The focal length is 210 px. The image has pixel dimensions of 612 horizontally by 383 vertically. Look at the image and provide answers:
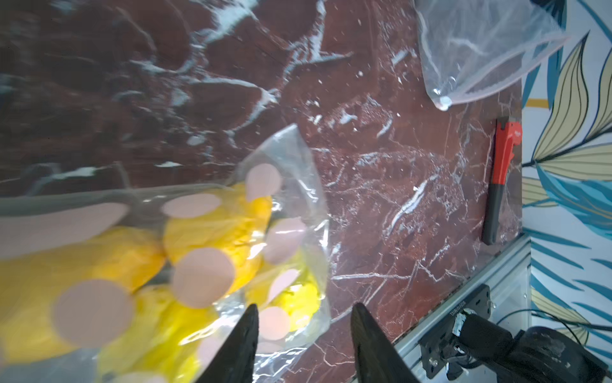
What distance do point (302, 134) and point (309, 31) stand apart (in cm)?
9.6

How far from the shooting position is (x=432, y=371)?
0.350m

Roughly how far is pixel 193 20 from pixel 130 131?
9.4 cm

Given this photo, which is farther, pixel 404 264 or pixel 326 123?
pixel 404 264

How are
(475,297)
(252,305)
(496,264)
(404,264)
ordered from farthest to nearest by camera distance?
(496,264) > (475,297) > (404,264) > (252,305)

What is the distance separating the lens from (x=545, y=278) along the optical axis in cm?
51.5

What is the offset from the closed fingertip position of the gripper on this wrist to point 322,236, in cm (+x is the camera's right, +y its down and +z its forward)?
(1.9, -0.2, 14.5)

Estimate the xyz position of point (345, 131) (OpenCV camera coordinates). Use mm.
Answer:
(46, -63, 245)

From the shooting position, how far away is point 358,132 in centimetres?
25.3

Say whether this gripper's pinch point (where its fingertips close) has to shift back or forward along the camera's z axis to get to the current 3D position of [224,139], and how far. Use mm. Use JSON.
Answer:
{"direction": "forward", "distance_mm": 91}

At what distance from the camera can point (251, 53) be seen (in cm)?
19.1

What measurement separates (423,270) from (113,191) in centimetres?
38.8

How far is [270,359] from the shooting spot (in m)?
0.225

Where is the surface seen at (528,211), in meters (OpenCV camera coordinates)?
(0.532, 0.047, 0.508)

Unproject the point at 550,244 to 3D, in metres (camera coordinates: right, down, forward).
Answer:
(0.563, 0.118, 0.492)

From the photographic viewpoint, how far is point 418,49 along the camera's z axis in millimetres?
290

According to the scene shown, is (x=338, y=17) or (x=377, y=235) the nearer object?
(x=338, y=17)

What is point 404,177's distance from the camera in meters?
0.298

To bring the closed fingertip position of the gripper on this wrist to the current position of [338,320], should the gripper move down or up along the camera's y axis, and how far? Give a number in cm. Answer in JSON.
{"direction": "down", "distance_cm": 9.9}

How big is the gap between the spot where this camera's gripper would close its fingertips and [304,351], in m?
0.192

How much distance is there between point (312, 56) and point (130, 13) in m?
0.147

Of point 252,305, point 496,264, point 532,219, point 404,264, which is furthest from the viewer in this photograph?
point 532,219

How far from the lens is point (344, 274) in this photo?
26.1cm

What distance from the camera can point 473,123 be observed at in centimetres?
36.7

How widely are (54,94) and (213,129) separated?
95mm

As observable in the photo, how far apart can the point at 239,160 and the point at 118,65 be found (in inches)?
4.00

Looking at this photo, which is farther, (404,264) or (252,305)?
(404,264)
